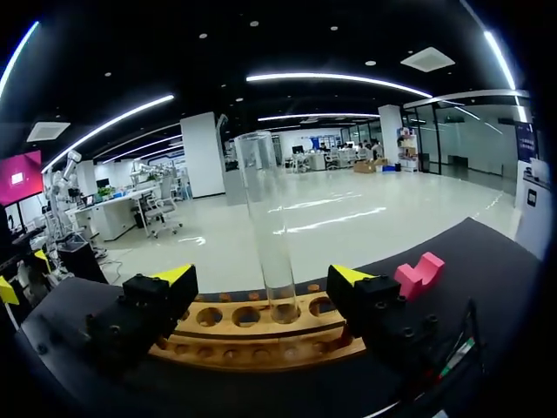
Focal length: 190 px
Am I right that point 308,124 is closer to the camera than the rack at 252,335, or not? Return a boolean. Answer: false
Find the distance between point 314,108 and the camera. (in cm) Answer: about 509.8 cm
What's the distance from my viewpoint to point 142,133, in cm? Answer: about 440.4 cm
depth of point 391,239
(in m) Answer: about 1.716 m
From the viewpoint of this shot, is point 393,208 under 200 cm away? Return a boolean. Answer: false
